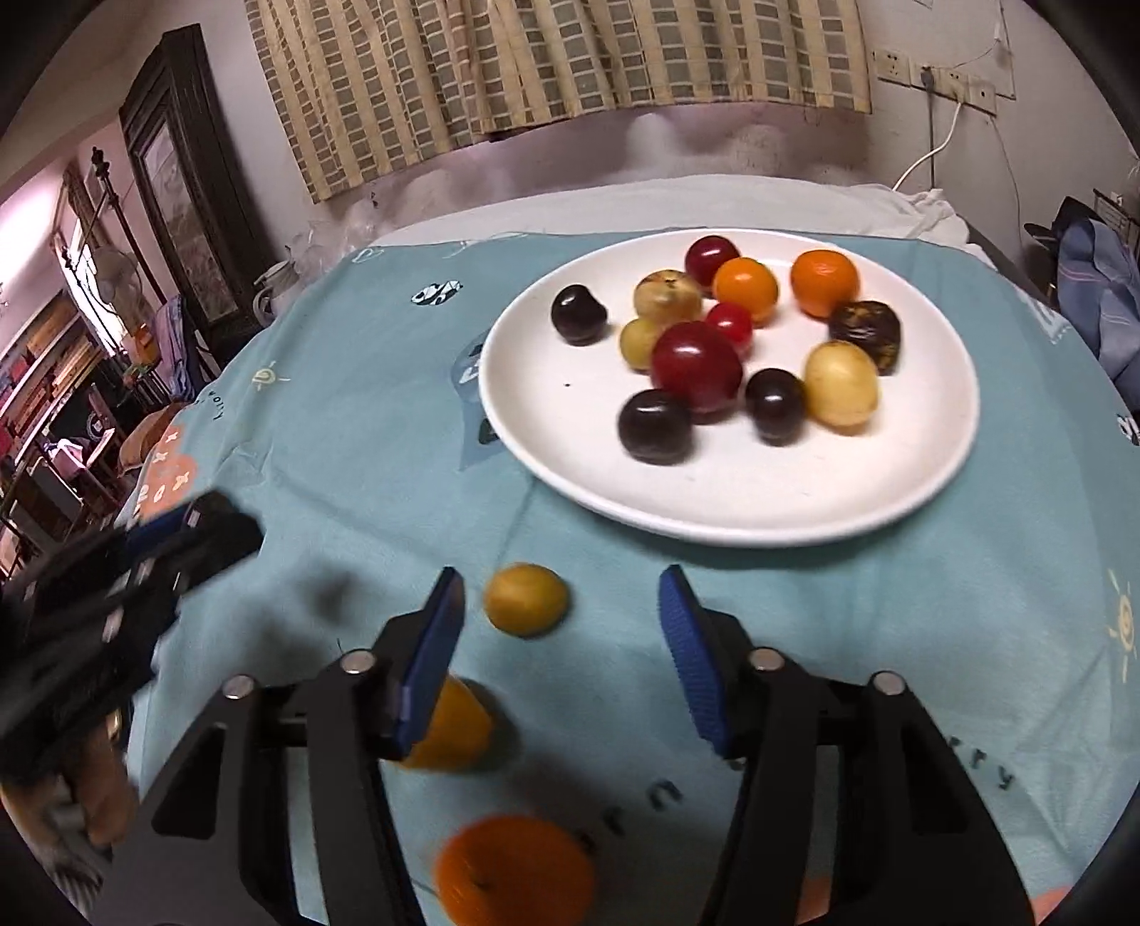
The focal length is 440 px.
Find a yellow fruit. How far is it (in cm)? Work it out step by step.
Pixel: (526, 599)
Edges: (484, 587), (566, 614)
Size in pixels = sqrt((566 - 484)^2 + (614 - 587)^2) = 86 px
Physical size ≈ 3.0 cm
Distance from the camera = focal length * physical size / size in pixels = 440 * 3.0 / 86 = 15.3 cm
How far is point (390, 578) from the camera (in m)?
0.179
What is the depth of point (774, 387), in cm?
16.3
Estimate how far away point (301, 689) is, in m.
0.069
